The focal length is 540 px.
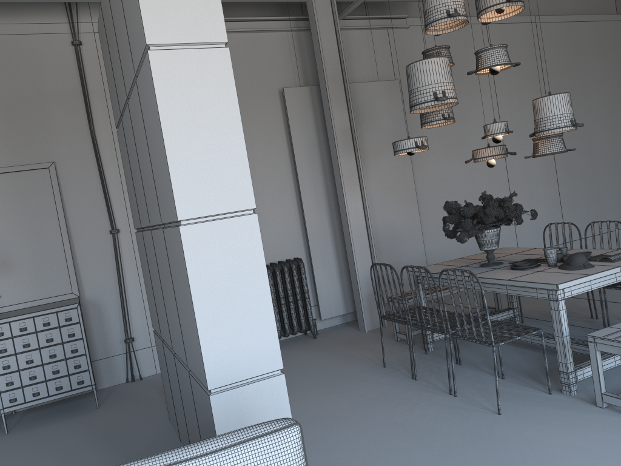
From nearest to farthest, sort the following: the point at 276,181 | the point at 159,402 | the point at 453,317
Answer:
the point at 453,317
the point at 159,402
the point at 276,181

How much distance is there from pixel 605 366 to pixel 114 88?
4.06 m

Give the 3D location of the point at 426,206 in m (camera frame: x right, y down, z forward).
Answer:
(1.60, -0.36, 7.44)

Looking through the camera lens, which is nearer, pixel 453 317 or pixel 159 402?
pixel 453 317

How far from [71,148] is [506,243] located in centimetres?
601

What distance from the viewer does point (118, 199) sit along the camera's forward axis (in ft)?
19.1

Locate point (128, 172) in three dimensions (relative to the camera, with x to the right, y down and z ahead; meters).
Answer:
(-1.38, -0.46, 4.08)

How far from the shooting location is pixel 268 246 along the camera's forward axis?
6514 mm

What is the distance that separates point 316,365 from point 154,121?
3.38 m

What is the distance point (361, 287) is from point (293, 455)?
4.65 meters

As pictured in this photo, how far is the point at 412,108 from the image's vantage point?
15.0ft

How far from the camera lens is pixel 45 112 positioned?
18.2 ft

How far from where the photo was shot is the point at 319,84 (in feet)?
20.4

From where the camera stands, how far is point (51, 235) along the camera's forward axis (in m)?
5.49

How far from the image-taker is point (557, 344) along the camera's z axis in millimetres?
3727

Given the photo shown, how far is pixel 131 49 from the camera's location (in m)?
2.88

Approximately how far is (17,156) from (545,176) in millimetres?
7219

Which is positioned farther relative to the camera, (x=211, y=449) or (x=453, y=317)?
(x=453, y=317)

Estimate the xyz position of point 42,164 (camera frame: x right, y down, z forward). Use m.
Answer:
(-2.74, -0.70, 5.50)

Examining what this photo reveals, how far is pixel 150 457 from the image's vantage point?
1.61 m

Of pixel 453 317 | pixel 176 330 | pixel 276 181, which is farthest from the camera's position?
pixel 276 181

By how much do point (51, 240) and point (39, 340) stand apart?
1.08 m
